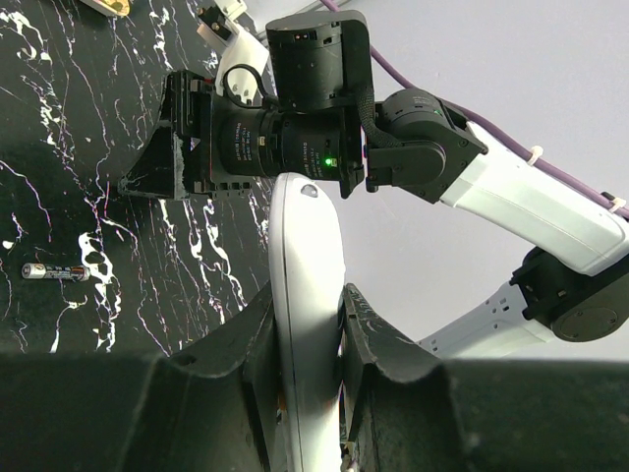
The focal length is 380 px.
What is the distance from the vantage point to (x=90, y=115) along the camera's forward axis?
0.35 meters

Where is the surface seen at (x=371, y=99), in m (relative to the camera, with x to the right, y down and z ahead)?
(0.039, -0.098, 0.267)

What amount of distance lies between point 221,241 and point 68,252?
0.665 feet

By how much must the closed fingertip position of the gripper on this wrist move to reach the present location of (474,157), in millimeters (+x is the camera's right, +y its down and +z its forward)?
(117, -79, 129)

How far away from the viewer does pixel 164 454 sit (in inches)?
1.43

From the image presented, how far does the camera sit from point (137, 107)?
40.7cm

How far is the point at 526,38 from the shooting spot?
755mm

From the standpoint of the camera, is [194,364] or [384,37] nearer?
[194,364]

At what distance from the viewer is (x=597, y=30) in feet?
2.35

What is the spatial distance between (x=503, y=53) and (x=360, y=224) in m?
0.46

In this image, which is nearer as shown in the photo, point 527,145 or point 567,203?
point 567,203

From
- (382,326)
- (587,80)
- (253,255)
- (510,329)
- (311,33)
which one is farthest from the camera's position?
(587,80)

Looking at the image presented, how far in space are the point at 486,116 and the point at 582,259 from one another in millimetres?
530

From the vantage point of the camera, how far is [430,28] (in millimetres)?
813

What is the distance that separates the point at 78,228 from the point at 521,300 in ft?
1.42

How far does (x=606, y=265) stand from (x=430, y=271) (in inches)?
19.54

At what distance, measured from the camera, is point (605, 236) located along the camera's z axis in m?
0.32

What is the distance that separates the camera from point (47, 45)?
0.33m

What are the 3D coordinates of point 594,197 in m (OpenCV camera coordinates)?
(0.245, -0.037, 0.334)

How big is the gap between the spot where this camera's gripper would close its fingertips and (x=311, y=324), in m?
0.05

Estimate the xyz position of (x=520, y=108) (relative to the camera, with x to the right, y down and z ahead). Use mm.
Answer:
(411, -263, 763)

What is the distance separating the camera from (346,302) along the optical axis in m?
0.12

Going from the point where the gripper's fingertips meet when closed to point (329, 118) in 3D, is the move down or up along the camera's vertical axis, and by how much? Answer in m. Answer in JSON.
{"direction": "up", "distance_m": 0.108}

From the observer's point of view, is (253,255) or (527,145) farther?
(527,145)

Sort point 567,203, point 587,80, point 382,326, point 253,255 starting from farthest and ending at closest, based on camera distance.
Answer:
point 587,80, point 253,255, point 567,203, point 382,326

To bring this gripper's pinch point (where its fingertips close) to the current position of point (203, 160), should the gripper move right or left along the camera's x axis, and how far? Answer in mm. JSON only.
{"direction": "left", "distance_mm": 88}

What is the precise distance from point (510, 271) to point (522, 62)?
1.384ft
